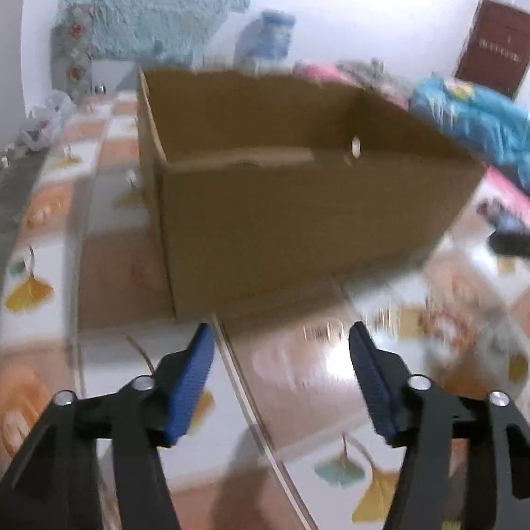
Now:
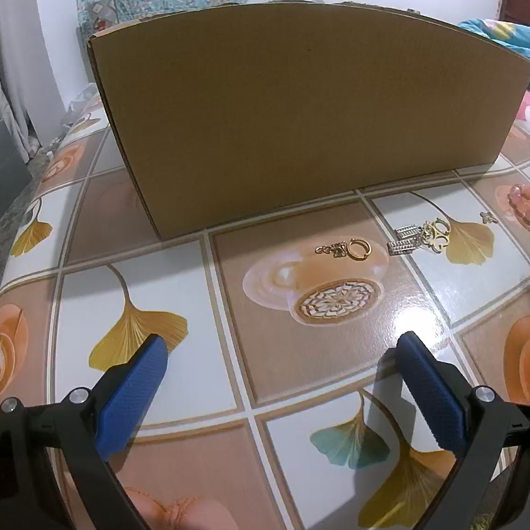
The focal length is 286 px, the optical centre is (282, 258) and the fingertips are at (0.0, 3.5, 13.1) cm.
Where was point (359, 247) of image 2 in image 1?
[335, 329]
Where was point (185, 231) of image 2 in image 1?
[197, 314]
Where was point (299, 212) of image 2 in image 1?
[288, 298]
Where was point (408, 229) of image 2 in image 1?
[370, 311]
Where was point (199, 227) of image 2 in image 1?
[209, 309]
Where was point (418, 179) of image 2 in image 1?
[377, 264]
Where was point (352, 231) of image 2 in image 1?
[329, 315]
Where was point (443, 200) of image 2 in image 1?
[397, 283]
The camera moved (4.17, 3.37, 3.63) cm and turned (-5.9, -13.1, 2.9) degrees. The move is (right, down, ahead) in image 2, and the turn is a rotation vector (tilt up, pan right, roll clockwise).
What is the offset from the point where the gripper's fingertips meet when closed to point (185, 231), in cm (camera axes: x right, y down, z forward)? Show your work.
In image 1: (197, 314)
Lens distortion: small
With the camera's turn undone = (197, 314) rotated by (5.9, 13.1, -2.9) degrees = (268, 285)
Disparity in x = 268 − 185 = 83 px
Pixels from centre = 268 − 282 = -14 px
Depth = (focal length × move right − pixels from centre × move ahead) / disparity = (286 × 4.17 − (-14) × 3.63) / 83 = (1192.62 − (-50.82)) / 83 = 1243.44 / 83 = 15.0 cm
Right of the camera = (x − centre x) × depth / focal length = (185 − 282) × 15.0 / 286 = -5.1 cm
Down from the camera = (y − centre y) × depth / focal length = (231 − 258) × 15.0 / 286 = -1.4 cm
From the fingertips = (right, down, depth) − fingertips = (-5.1, -1.4, 15.0) − (0.0, 3.5, 13.1) = (-5.1, -4.9, 1.9) cm
Between the fingers? no
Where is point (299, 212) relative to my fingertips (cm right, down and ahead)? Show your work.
In image 1: (288, 298)
Lens distortion: small
With the camera's turn undone = (288, 298) rotated by (5.9, 13.1, -2.9) degrees = (356, 267)
Disparity in x = 356 − 299 = 57 px
Pixels from centre = 356 − 282 = 74 px
Depth = (focal length × move right − pixels from centre × move ahead) / disparity = (286 × 4.17 − 74 × 3.63) / 57 = (1192.62 − 268.62) / 57 = 924 / 57 = 16.2 cm
Right of the camera = (x − centre x) × depth / focal length = (299 − 282) × 16.2 / 286 = 1.0 cm
Down from the camera = (y − centre y) × depth / focal length = (212 − 258) × 16.2 / 286 = -2.6 cm
From the fingertips = (right, down, depth) − fingertips = (1.0, -2.6, 16.2) − (0.0, 3.5, 13.1) = (1.0, -6.1, 3.1) cm
Between the fingers? no
